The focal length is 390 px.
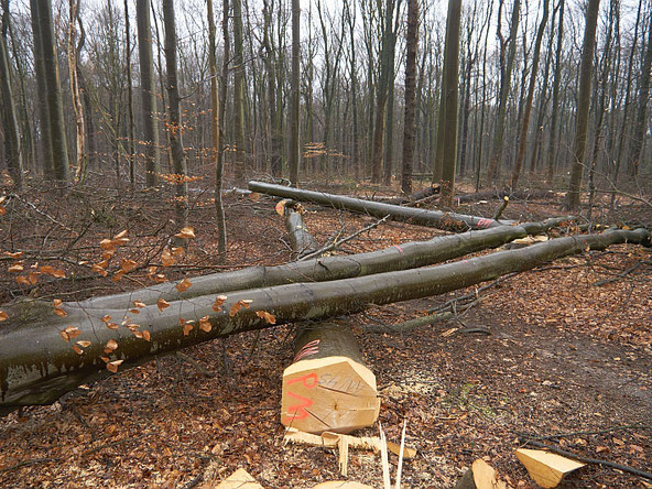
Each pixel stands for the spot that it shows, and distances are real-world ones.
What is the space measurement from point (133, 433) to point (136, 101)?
3057cm

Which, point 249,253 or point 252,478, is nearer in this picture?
point 252,478

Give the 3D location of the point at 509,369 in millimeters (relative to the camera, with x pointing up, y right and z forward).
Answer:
(-1160, 1701, 3657)

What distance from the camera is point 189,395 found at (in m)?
2.99

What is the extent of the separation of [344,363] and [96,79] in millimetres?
27592

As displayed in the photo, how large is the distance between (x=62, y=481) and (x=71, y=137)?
34049mm

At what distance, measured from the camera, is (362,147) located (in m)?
26.2

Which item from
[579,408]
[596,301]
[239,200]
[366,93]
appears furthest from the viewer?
[366,93]

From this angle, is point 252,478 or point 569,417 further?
point 569,417

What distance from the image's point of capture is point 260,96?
24697mm

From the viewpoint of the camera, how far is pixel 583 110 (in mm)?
9707

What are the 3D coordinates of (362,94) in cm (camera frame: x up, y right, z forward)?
(1177, 286, 3039)

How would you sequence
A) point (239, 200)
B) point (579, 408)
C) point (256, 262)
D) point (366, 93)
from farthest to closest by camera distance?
point (366, 93) → point (239, 200) → point (256, 262) → point (579, 408)

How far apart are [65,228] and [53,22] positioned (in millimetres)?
6935

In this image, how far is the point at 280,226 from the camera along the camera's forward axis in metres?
8.47

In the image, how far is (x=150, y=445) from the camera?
243cm

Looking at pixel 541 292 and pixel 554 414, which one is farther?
pixel 541 292

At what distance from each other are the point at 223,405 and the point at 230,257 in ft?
9.47

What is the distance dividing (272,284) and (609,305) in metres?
4.42

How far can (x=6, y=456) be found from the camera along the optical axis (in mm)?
2220

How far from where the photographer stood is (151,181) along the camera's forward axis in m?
8.61

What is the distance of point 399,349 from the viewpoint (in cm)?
402

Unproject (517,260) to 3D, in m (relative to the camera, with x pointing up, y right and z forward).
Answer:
(-0.20, 2.43, 5.02)
